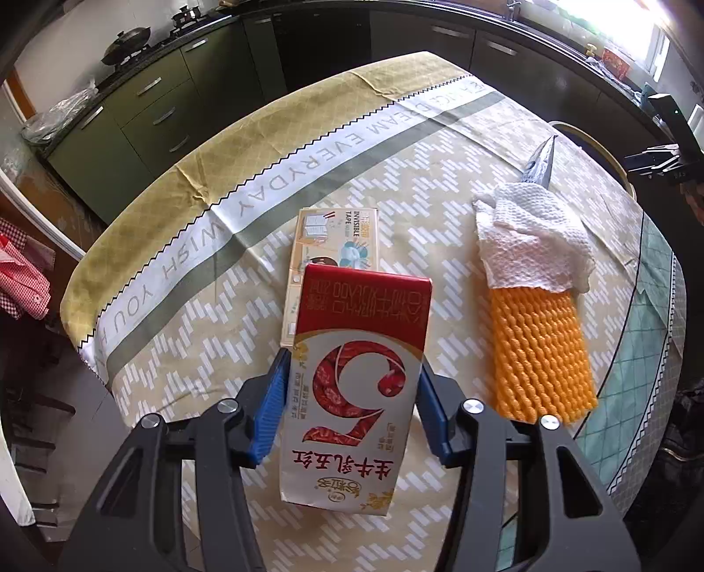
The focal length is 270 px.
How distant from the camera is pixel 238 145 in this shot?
23.3cm

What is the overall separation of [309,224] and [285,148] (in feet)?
0.390

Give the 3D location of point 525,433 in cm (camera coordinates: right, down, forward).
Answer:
(5.7, 4.6, 6.4)

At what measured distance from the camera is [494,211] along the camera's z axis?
18.1 centimetres

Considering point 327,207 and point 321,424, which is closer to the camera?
point 321,424

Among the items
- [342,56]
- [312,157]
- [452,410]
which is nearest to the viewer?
[452,410]

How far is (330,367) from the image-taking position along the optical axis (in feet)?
0.319

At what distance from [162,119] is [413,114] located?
1.488 meters

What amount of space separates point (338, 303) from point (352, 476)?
0.071 metres

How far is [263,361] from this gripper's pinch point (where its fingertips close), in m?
0.063

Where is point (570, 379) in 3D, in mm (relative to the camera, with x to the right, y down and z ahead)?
(137, 56, 118)

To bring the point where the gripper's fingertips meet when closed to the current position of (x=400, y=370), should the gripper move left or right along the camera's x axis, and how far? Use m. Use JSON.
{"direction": "right", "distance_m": 0.019}

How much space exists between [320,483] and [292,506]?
6.6cm

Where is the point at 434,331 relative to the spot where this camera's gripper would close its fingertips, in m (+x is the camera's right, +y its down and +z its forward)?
(0.053, -0.007, 0.032)

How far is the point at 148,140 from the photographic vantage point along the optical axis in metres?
0.998

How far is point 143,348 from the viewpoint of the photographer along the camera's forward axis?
16.8 centimetres

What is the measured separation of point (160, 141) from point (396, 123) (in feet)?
4.976

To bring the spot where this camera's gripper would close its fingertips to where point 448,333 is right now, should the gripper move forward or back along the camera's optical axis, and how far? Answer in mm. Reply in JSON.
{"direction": "forward", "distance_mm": 30}

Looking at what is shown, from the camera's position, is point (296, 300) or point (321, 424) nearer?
point (321, 424)

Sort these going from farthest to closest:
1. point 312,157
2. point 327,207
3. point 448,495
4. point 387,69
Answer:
point 387,69
point 312,157
point 327,207
point 448,495

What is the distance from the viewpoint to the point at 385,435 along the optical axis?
0.092m

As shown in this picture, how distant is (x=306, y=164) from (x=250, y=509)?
0.278 m

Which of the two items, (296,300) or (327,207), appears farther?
(327,207)

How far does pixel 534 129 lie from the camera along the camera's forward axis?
256 mm

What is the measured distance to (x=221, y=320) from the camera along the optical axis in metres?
0.174

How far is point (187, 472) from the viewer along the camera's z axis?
0.129 m

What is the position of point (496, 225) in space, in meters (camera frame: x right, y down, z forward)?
(0.104, -0.045, 0.168)
